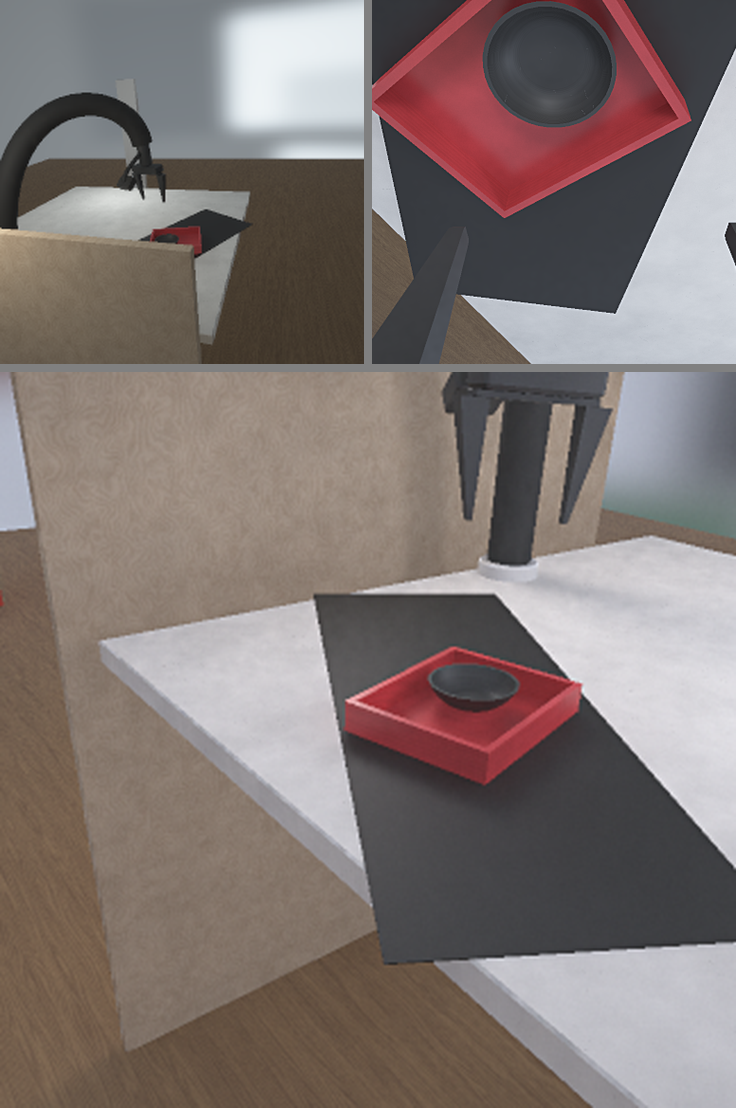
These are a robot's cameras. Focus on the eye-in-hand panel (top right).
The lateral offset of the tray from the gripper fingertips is 6.2cm left.
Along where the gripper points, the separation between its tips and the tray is 17.8cm.
